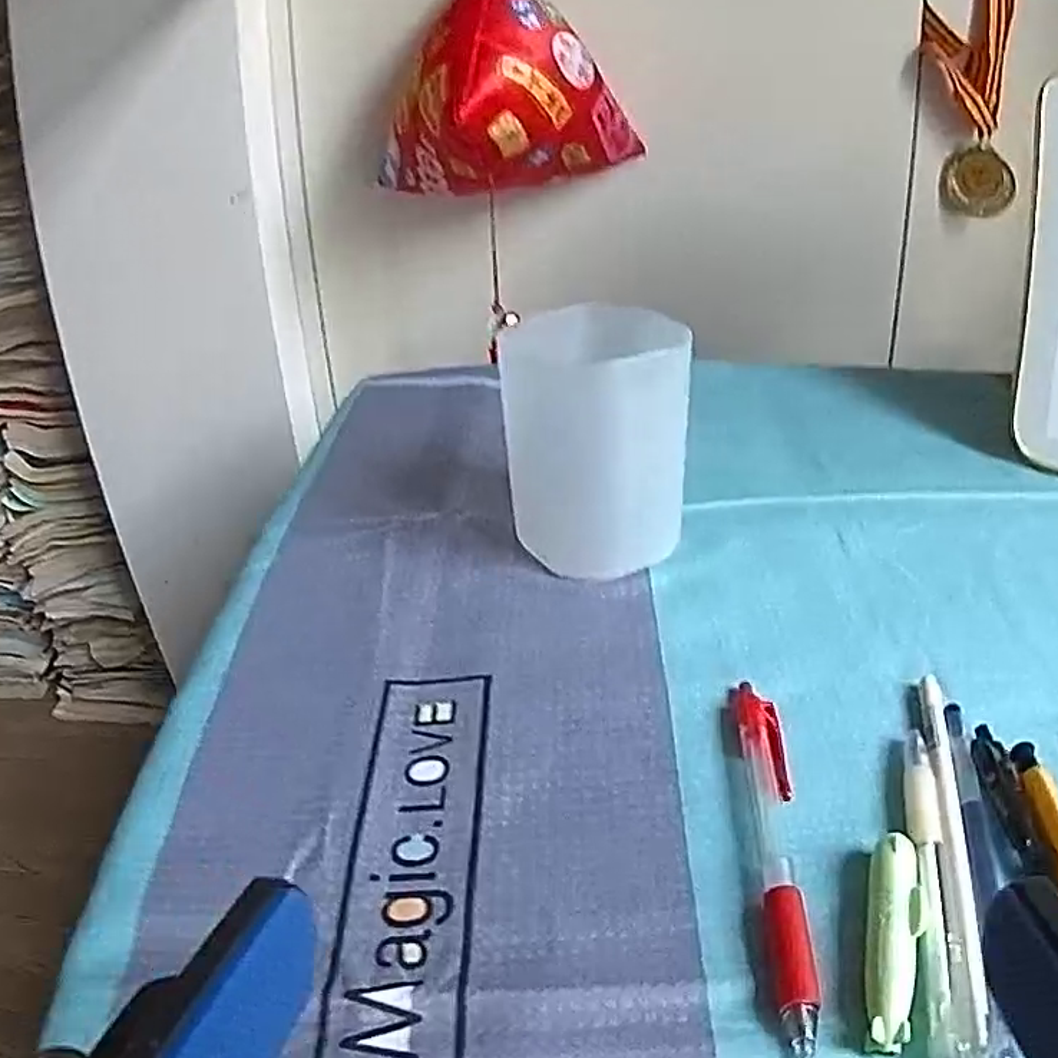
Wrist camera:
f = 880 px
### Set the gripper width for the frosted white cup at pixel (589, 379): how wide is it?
I'd estimate 7.0 cm.

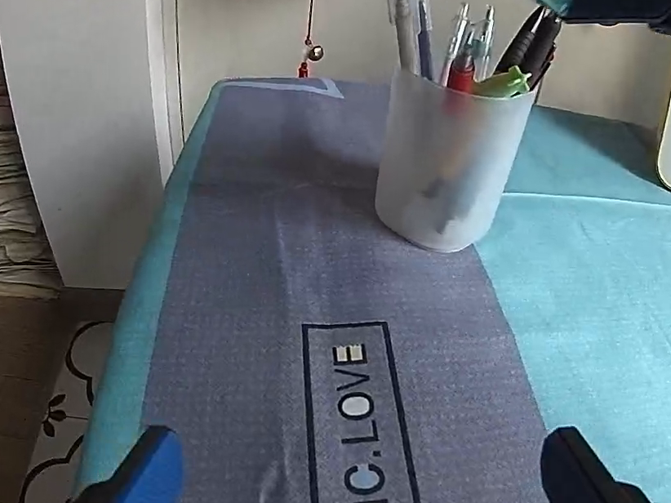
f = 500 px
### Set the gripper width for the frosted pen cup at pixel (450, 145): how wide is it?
I'd estimate 6.8 cm.

